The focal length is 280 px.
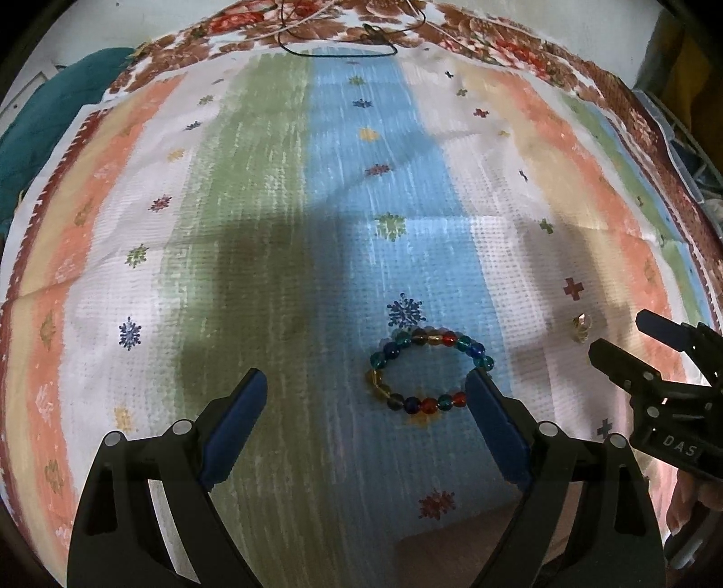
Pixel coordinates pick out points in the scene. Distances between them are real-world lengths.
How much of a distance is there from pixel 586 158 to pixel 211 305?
0.479m

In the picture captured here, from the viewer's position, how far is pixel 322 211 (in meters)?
0.183

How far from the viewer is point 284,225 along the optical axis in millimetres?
177

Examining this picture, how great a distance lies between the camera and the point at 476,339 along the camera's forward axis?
157mm

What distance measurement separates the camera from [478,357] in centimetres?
15.2

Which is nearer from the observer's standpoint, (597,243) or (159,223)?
(159,223)

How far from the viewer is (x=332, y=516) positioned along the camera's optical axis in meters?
0.112

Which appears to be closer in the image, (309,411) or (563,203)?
(309,411)

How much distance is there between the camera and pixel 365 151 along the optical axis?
0.210 m

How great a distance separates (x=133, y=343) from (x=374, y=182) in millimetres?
206

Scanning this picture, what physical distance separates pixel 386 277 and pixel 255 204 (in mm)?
108

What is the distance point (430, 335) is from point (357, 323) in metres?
0.042

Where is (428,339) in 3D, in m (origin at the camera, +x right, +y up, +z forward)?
(0.035, -0.023, 0.155)

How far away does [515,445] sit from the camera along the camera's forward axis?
66 millimetres

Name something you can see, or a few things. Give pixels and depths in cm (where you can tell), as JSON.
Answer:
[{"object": "rings", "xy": [581, 326]}, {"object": "striped cloth", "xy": [270, 225], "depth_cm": 17.6}, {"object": "teal cushion", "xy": [39, 112]}, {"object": "thin black cord", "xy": [339, 56]}]

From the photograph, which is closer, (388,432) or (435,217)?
(388,432)

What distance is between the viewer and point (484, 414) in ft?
0.295

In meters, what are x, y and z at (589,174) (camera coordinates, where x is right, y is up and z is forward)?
(0.294, 0.163, 0.250)
